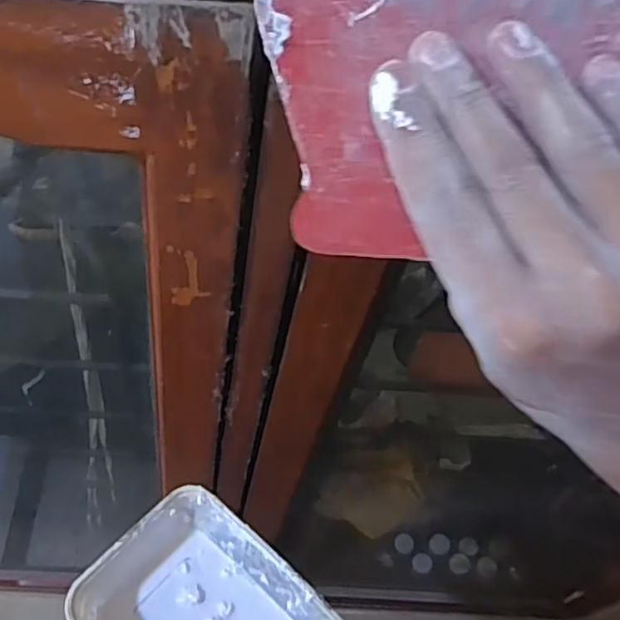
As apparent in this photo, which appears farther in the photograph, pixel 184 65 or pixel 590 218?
pixel 184 65

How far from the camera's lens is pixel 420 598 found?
1.058 m

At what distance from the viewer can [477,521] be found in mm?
1114

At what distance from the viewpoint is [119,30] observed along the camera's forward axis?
0.263 meters

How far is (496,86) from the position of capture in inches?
9.10

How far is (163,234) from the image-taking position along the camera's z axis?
36.3 centimetres

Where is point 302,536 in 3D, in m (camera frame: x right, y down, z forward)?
(-0.016, 0.391, 1.073)

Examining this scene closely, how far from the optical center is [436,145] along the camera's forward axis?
0.685ft

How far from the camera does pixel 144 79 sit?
283mm

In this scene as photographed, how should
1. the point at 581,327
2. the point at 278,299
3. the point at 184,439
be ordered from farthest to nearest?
the point at 184,439 → the point at 278,299 → the point at 581,327

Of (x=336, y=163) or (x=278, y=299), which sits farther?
(x=278, y=299)

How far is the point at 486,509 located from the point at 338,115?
3.323ft

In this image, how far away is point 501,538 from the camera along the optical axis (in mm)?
1085

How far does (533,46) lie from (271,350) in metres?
0.284

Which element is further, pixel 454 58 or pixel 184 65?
pixel 184 65

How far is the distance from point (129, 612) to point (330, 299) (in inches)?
9.79

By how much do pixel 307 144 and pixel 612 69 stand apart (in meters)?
0.104

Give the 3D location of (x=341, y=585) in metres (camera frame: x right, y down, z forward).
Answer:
(0.051, 0.475, 1.076)

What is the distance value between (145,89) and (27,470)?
6.607 feet

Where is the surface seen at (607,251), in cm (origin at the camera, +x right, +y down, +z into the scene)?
(8.6, -1.7, 19.8)

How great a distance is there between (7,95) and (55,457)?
2.010m

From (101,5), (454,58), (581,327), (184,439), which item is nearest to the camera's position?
(581,327)

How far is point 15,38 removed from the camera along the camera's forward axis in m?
0.260
